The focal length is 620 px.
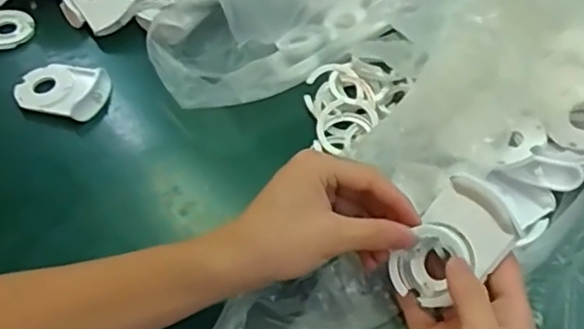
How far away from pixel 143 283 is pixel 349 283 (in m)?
0.14

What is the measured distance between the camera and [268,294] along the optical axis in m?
0.42

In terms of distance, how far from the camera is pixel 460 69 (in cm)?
44.3

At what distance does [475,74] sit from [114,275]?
0.28 metres

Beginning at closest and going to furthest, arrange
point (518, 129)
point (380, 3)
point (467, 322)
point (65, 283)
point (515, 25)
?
point (467, 322), point (65, 283), point (515, 25), point (518, 129), point (380, 3)

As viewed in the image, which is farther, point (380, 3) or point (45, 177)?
point (380, 3)

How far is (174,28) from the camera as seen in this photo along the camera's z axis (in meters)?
0.60

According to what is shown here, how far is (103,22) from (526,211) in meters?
0.43

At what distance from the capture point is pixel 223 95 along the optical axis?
521 mm

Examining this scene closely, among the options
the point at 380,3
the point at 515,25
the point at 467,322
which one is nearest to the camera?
the point at 467,322

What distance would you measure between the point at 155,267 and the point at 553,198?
0.29m

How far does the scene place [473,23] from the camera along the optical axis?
0.43m

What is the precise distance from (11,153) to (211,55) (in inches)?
7.90

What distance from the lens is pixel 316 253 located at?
373mm

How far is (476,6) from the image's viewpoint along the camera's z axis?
42.5 centimetres

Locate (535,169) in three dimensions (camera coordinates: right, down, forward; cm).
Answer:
(17.6, 0.4, 44.8)

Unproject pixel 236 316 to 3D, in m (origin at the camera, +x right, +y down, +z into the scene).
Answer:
(-0.036, 0.099, 0.403)

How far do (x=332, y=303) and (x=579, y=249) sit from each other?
0.557 ft

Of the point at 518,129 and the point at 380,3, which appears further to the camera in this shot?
the point at 380,3

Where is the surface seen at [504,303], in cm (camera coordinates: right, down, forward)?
(12.5, 8.2, 36.4)

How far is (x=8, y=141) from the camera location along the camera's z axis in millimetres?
534

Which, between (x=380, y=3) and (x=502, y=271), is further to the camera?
(x=380, y=3)

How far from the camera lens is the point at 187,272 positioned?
37.2cm
